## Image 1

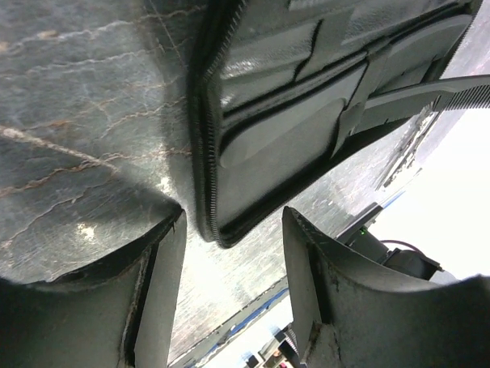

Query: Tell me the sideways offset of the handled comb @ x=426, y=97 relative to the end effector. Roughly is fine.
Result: Probably 0.14 m to the right.
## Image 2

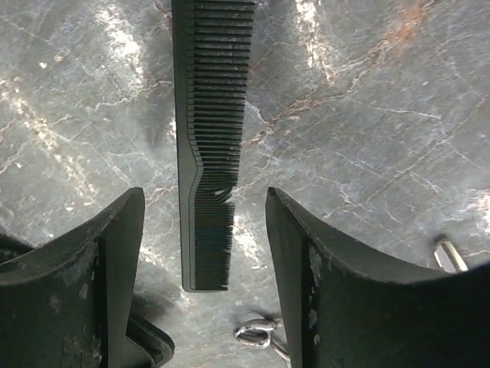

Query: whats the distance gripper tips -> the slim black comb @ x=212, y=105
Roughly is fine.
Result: Estimated at 0.04 m.
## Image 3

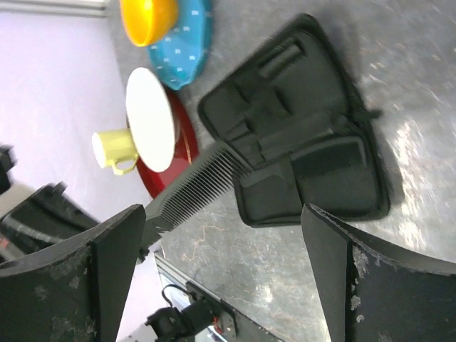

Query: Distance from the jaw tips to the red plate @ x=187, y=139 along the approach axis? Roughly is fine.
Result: 0.29 m more.
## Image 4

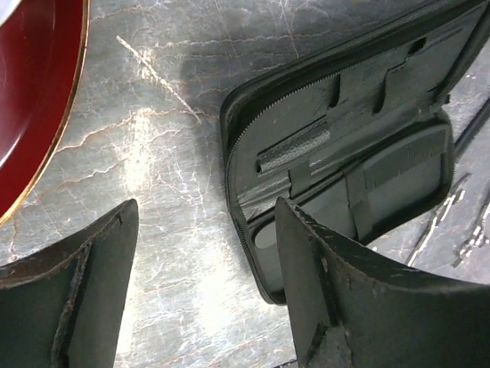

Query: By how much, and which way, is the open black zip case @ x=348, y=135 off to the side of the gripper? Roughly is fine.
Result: Best guess: 0.11 m to the right.
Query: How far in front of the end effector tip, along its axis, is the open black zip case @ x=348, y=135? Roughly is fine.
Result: Looks like 0.10 m.
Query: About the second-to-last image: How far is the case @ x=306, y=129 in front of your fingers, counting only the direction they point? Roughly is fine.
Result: Close to 0.16 m.
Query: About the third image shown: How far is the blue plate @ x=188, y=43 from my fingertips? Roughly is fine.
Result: Close to 0.38 m.
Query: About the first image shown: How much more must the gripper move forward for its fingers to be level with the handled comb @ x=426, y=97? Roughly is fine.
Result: Approx. 0.10 m.
